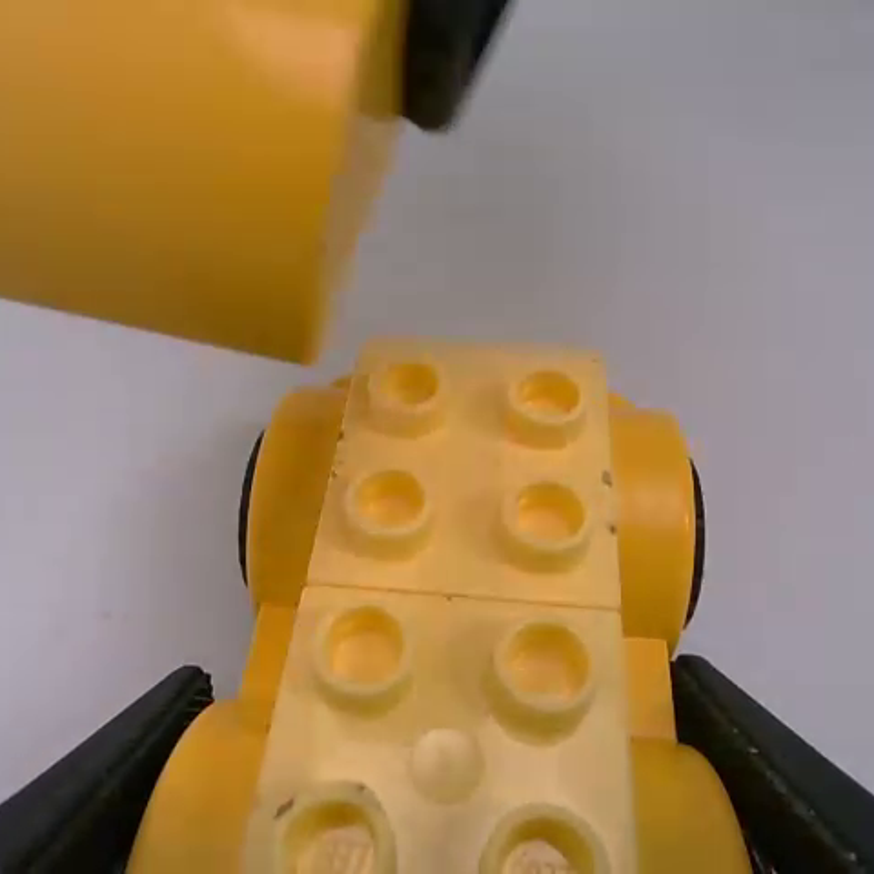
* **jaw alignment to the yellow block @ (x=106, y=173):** Left 2 cm, up 7 cm
